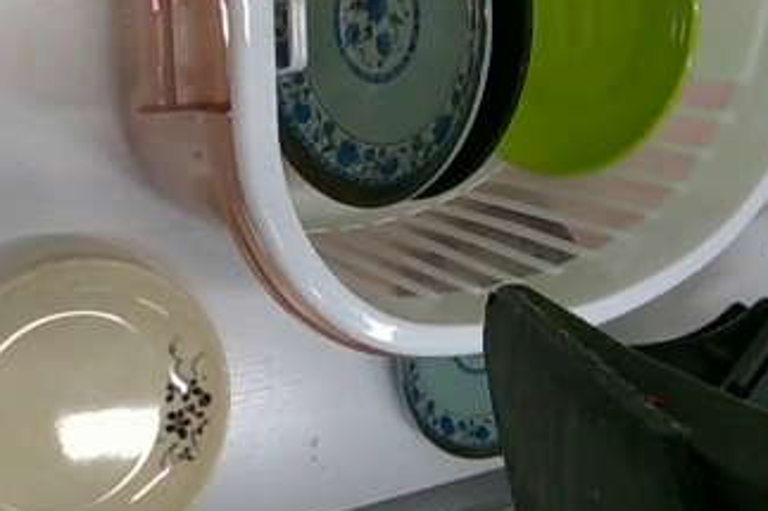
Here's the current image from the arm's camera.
### Suppose the image is mirrored so that its top and bottom trade places. Is the tan plate @ (98, 417) then on the left or right side?
left

### Pulling the tan plate @ (98, 417) toward the side edge of the photo it's farthest from: right or left?
right

